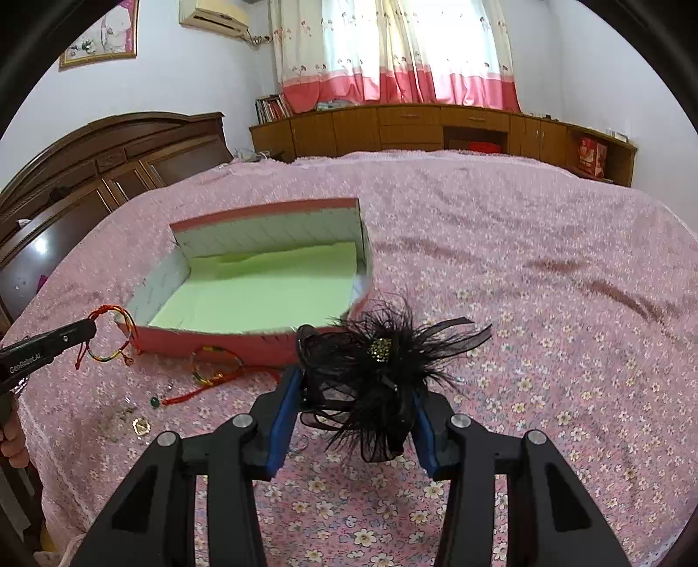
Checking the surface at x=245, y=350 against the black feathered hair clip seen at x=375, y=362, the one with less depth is the black feathered hair clip seen at x=375, y=362.
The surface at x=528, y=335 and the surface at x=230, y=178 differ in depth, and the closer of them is the surface at x=528, y=335.
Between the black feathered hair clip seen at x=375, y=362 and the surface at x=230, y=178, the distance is 115.9cm.
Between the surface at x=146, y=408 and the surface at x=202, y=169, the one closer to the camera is the surface at x=146, y=408.
